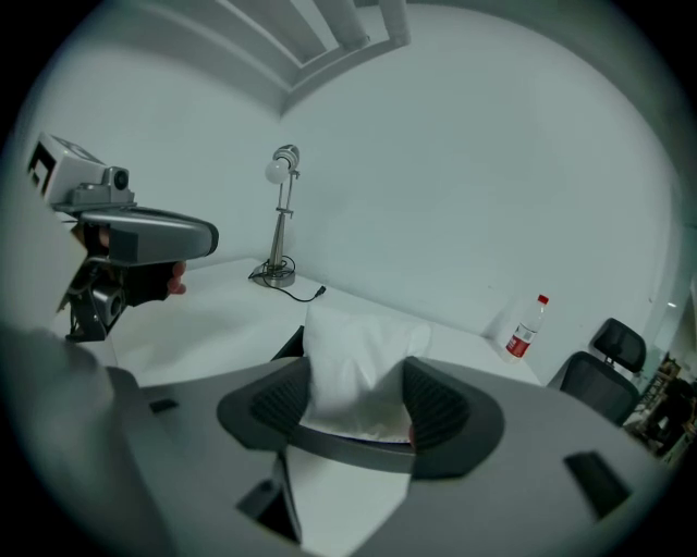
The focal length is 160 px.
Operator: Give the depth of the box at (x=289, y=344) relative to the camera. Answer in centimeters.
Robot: 17.8
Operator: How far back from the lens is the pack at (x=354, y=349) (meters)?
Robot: 0.095
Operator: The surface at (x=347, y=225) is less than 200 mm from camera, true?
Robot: No.
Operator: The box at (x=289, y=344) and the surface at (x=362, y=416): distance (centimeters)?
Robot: 12.4
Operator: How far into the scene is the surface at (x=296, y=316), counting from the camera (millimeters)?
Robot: 410
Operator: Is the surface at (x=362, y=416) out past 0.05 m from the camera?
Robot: Yes.
